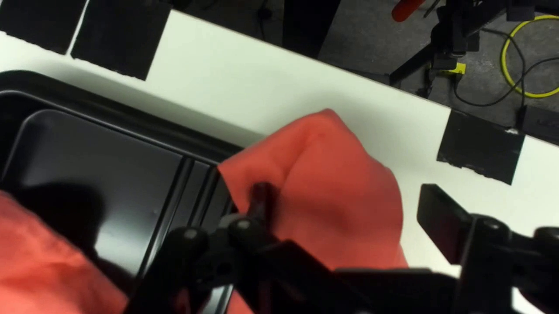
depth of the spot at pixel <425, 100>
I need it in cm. 20.0 cm.
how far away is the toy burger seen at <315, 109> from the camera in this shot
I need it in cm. I can't find the toy burger in this picture.
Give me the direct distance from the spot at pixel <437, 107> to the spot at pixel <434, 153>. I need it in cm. 2.9 cm.
